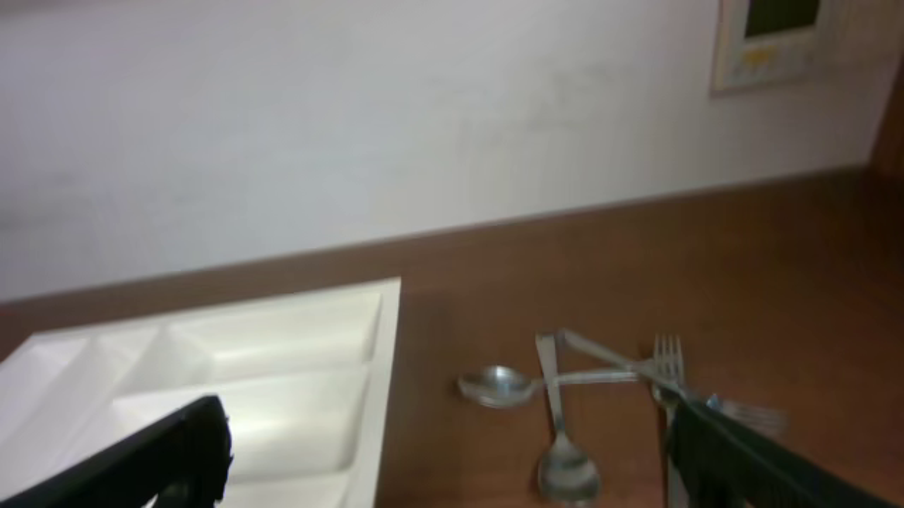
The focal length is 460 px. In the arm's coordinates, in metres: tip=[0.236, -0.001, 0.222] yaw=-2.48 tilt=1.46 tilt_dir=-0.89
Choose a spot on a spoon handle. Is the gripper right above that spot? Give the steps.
Spoon handle: at (544, 339)
Where the gripper would land: below the image
Offset right in the image ≈ 0.054 m
Offset up in the image ≈ 0.272 m
Image right, in the arm's axes = (cos(yaw), sin(yaw)) = (cos(-2.48), sin(-2.48)) = (-0.789, -0.614)
Image up, in the arm's axes = (-sin(yaw), cos(yaw)) = (0.614, -0.789)
Move = offset right × image right + offset up × image up = 0.054 × (-0.789, -0.614) + 0.272 × (0.614, -0.789) = (0.124, -0.248) m
Goal = tip + move = (0.236, -0.001) + (0.124, -0.248) = (0.360, -0.249) m
Length of the move = √(0.124² + (-0.248)²) = 0.277 m
Lined up (within 0.02 m)? 0.277 ≥ 0.02, so no
